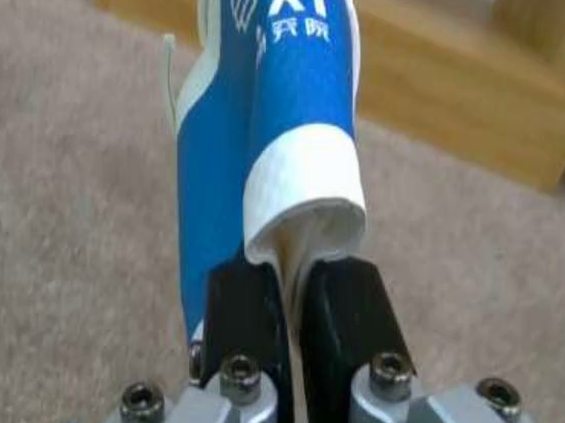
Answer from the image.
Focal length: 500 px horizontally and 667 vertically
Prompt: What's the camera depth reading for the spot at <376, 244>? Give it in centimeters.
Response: ~43.8 cm.

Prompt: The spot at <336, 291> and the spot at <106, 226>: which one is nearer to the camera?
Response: The spot at <336, 291>.

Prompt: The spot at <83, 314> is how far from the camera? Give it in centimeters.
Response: ~27.9 cm.

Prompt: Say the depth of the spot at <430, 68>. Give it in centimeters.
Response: ~60.0 cm.

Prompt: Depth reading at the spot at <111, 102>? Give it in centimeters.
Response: ~45.5 cm.

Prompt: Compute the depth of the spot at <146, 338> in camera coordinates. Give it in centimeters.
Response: ~28.3 cm.

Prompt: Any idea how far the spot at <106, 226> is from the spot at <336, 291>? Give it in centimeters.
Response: ~26.5 cm.

